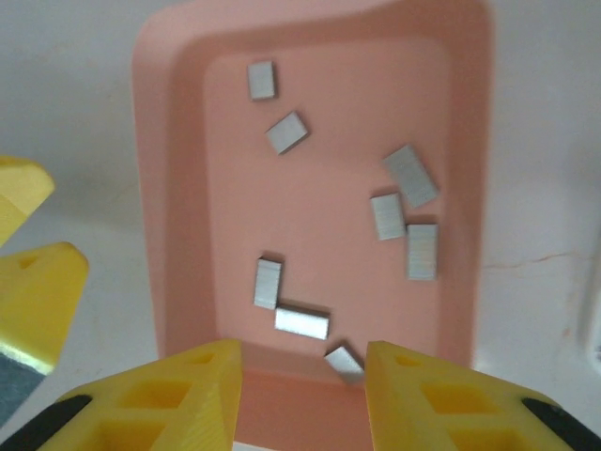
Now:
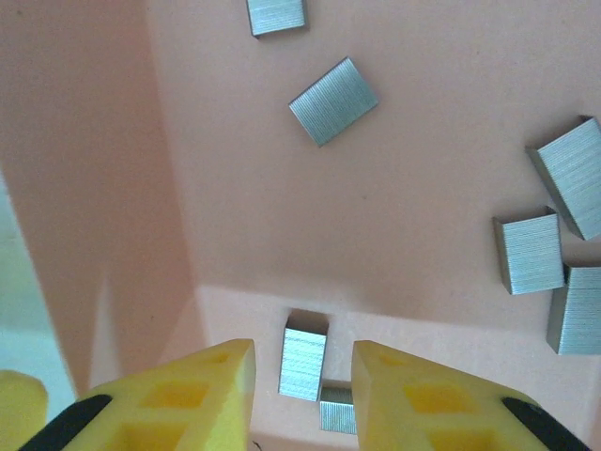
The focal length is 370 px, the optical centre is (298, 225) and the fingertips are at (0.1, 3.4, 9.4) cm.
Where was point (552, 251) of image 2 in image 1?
[397, 214]
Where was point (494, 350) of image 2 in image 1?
[373, 277]
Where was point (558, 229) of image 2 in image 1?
[399, 201]
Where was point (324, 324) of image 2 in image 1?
[281, 260]
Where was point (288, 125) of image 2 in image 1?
[264, 143]
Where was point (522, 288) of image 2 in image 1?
[383, 236]
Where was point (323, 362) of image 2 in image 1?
[280, 284]
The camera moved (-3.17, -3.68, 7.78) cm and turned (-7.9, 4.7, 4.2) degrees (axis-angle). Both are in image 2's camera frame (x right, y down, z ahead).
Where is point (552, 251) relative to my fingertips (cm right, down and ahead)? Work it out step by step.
Match in image 1: (397, 214)
Lens distortion: small
Corrected for the turn = (397, 214) rotated by (7.9, -4.7, -4.2) degrees = (363, 157)
Shift in x = 363 - 552 = -189 px
Pixels from centre = 363 - 298 = 65 px
Depth = (focal length * move right - pixels from centre * move ahead) / shift = (370 * (-3.17) - 65 * 7.78) / (-189) = (-1172.9 - 505.7) / (-189) = -1678.6 / (-189) = 8.9 cm
Right of the camera = (x - centre x) * depth / focal length = (552 - 298) * 8.9 / 370 = 6.1 cm
Down from the camera = (y - centre y) * depth / focal length = (251 - 225) * 8.9 / 370 = 0.6 cm
From the fingertips = (right, down, depth) - fingertips = (6.1, 0.6, 8.9) - (0.1, 3.4, 9.4) = (6.0, -2.8, -0.5) cm
Is that point where the fingertips would close? no
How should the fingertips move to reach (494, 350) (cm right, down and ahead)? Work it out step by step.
Match in image 1: (373, 277)
Lens distortion: small
Corrected for the turn = (373, 277) rotated by (7.9, -4.7, -4.2) degrees = (343, 221)
Shift in x = 343 - 494 = -151 px
Pixels from centre = 343 - 298 = 45 px
Depth = (focal length * move right - pixels from centre * move ahead) / shift = (370 * (-3.17) - 45 * 7.78) / (-151) = (-1172.9 - 350.1) / (-151) = -1523 / (-151) = 10.1 cm
Right of the camera = (x - centre x) * depth / focal length = (494 - 298) * 10.1 / 370 = 5.4 cm
Down from the camera = (y - centre y) * depth / focal length = (350 - 225) * 10.1 / 370 = 3.4 cm
From the fingertips = (right, down, depth) - fingertips = (5.4, 3.4, 10.1) - (0.1, 3.4, 9.4) = (5.3, 0.0, 0.7) cm
Is that point where the fingertips would close? no
